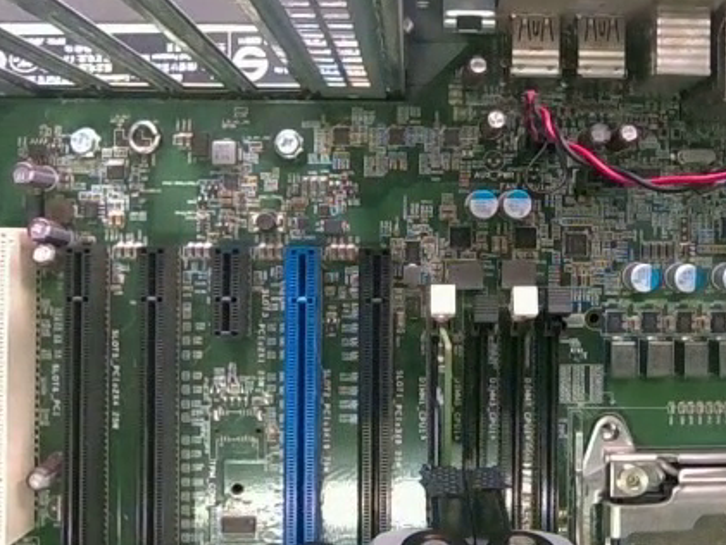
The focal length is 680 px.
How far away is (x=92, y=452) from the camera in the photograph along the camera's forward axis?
0.662 ft

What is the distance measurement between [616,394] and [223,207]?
127 mm

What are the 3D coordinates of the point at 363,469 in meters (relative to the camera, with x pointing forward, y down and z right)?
(0.199, 0.057, 0.000)

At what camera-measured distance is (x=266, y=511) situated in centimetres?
20.4

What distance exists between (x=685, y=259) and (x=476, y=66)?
0.273 ft

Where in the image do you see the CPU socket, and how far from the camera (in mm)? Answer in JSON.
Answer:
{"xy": [716, 478], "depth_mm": 188}

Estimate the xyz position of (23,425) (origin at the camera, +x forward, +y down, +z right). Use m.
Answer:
(0.201, 0.042, -0.094)

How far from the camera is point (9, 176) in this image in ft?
0.67

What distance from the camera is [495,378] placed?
0.641 ft

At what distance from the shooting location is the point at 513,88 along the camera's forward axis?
19.2 cm

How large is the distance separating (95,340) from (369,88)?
10.5 cm

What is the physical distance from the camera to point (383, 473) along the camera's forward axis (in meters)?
0.20

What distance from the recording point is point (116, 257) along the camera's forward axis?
0.670ft

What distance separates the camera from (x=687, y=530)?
0.19 meters

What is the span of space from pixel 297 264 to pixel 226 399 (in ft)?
0.15
